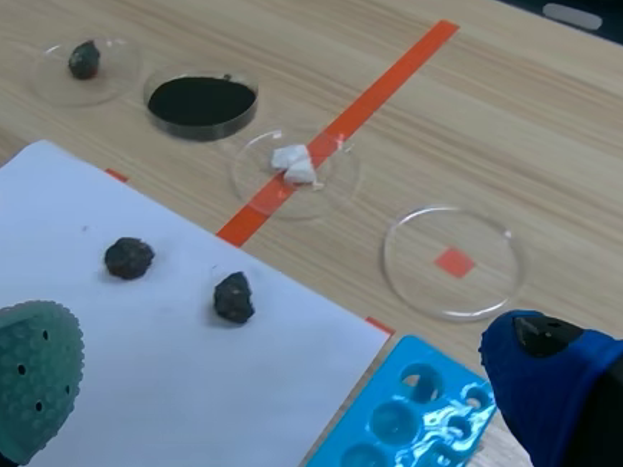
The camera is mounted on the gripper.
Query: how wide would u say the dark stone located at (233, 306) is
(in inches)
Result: The real-world width of the dark stone located at (233, 306) is close to 0.8 inches.
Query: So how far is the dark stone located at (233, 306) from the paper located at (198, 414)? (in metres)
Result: A straight line from the dark stone located at (233, 306) to the paper located at (198, 414) would be 0.064 metres long.
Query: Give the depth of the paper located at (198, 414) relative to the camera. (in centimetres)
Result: The paper located at (198, 414) lies at roughly 30.6 centimetres from the camera.
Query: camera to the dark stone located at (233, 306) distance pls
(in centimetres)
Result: The distance from the camera to the dark stone located at (233, 306) is 32.7 centimetres.
